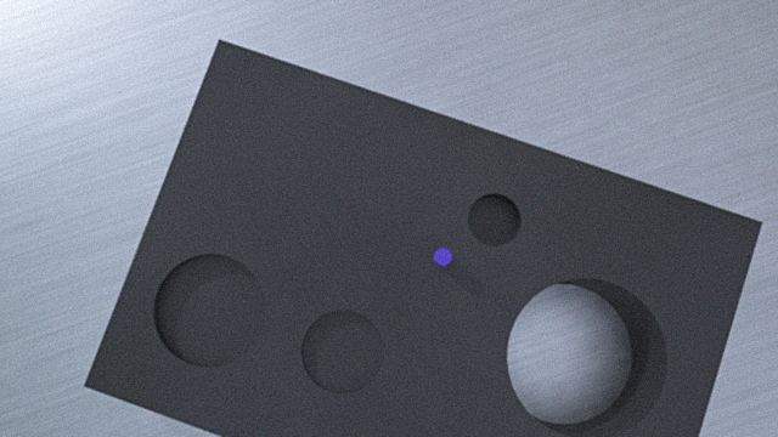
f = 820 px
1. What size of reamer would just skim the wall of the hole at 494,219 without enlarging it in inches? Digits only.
0.6
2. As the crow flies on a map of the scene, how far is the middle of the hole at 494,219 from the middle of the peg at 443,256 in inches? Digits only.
0.8
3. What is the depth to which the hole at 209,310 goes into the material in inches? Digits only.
0.2
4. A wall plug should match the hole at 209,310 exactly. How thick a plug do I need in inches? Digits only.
1.3
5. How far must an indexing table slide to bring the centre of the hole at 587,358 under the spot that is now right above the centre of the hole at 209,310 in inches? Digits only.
4.5
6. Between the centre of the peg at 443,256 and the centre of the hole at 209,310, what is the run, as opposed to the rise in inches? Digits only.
2.8
